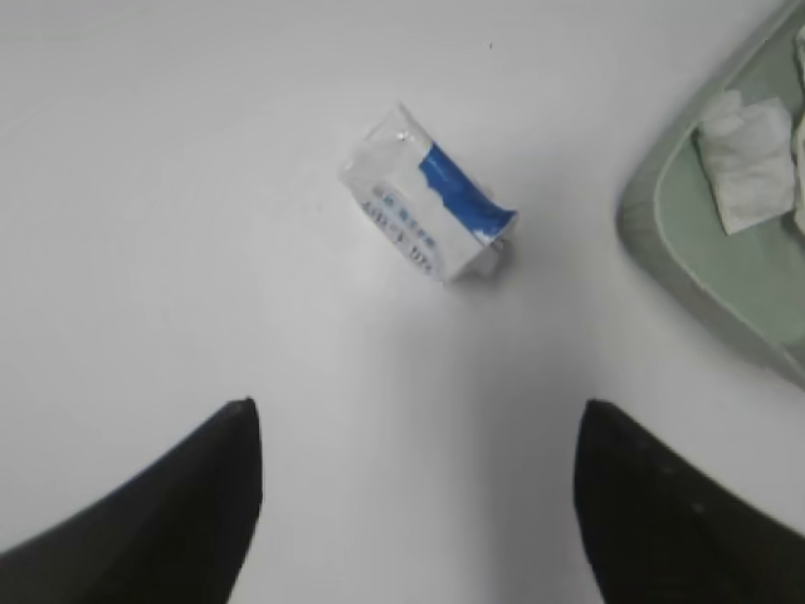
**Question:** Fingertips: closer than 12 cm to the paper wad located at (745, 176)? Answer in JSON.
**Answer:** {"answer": false}

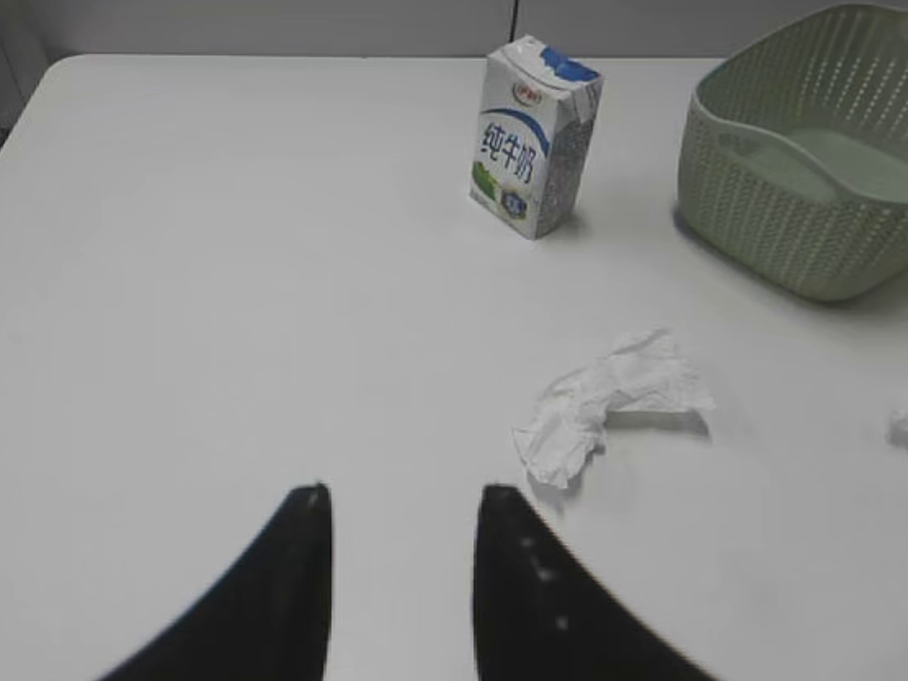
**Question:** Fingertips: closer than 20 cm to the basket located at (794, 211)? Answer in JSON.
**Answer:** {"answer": false}

